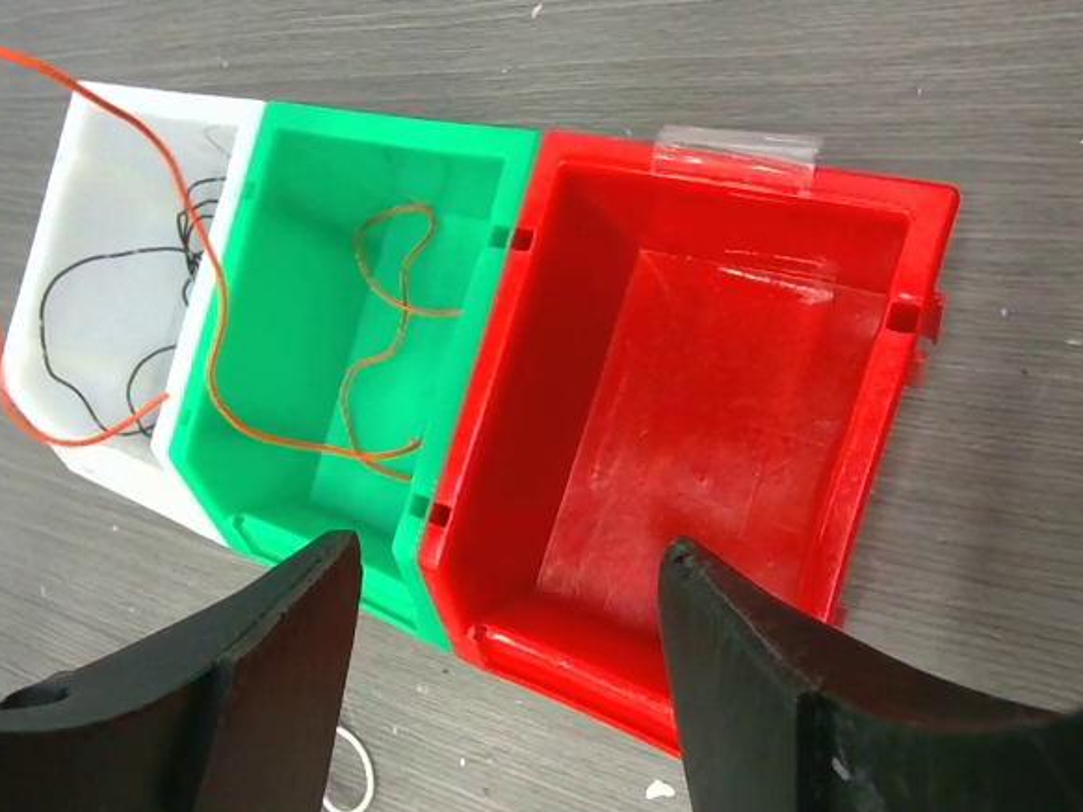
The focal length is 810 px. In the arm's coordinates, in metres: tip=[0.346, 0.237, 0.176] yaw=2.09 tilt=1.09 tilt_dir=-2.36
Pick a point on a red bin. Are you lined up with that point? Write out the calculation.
Red bin: pixel (710, 392)
Spot straight below the gripper: (709, 567)
Offset right in the picture ~ 0.004 m
Offset up in the picture ~ 0.063 m
Picture right, in the arm's axes = (cos(yaw), sin(yaw)) = (cos(2.09), sin(2.09)) = (-0.496, 0.868)
Picture up, in the arm's axes = (-sin(yaw), cos(yaw)) = (-0.868, -0.496)
Move = offset right * picture right + offset up * picture up = 0.004 * (-0.496, 0.868) + 0.063 * (-0.868, -0.496) = (-0.057, -0.028) m
New position = tip + move = (0.346, 0.237) + (-0.057, -0.028) = (0.289, 0.209) m
Distance to move = sqrt((-0.057)**2 + (-0.028)**2) = 0.064 m
Lined up (within 0.02 m)? 0.064 >= 0.02, so no
